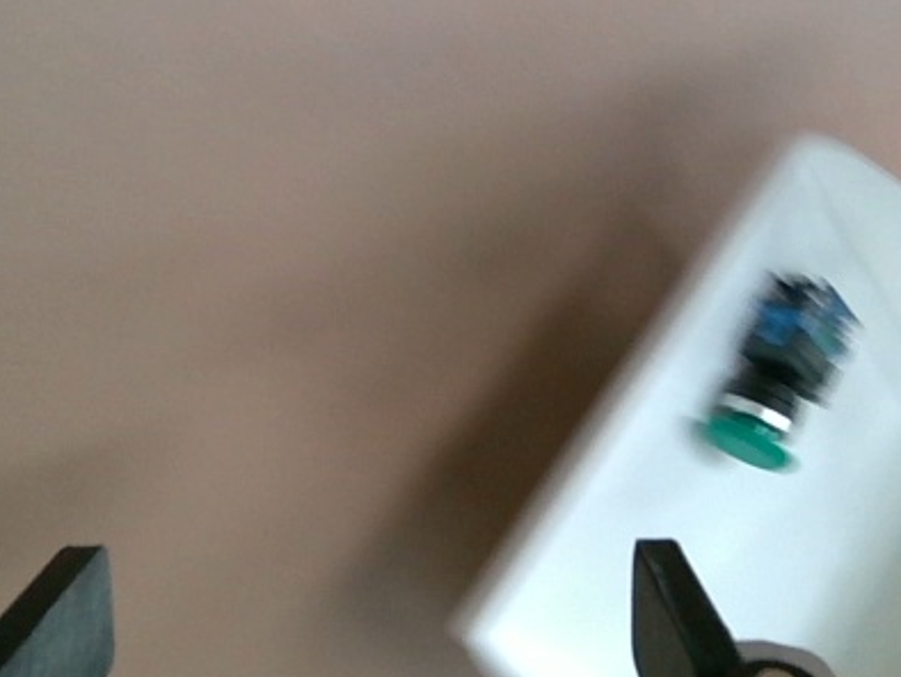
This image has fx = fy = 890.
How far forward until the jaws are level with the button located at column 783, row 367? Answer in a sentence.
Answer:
The remaining forward travel before the fingers are even with the button located at column 783, row 367 is 20.0 cm.
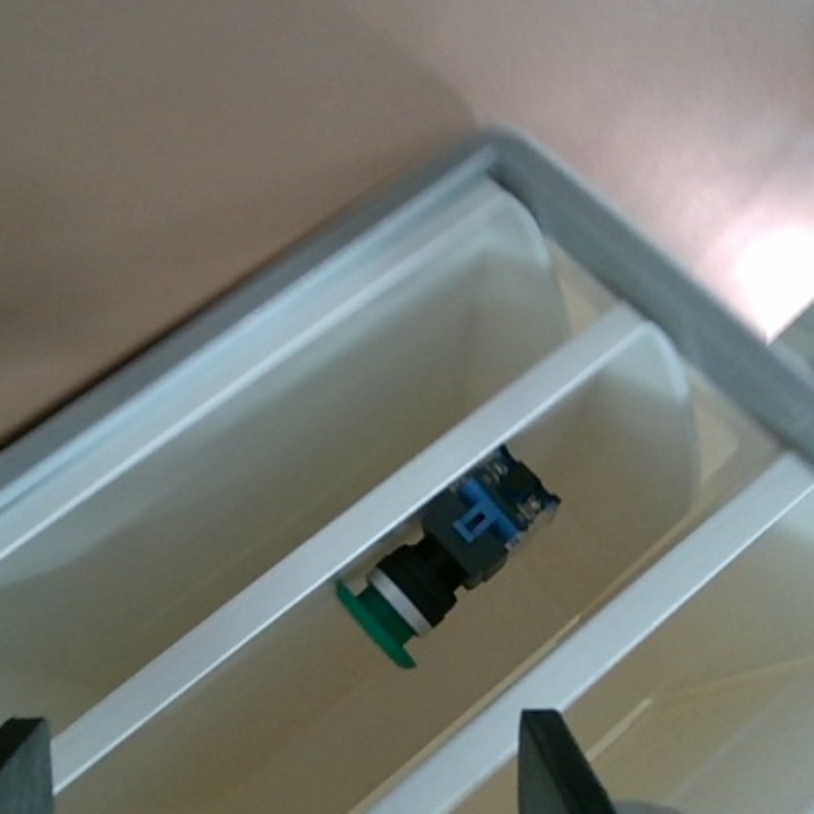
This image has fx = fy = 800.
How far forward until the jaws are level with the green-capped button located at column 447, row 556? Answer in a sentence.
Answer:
The remaining forward travel before the fingers are even with the green-capped button located at column 447, row 556 is 10.2 cm.
